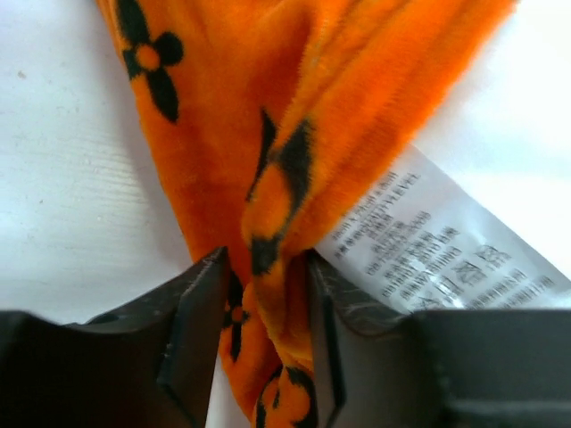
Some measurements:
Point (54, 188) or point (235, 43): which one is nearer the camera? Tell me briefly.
The nearer one is point (235, 43).
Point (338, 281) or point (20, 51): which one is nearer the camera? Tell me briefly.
The nearer one is point (338, 281).
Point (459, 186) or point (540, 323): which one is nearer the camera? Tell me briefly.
The nearer one is point (540, 323).
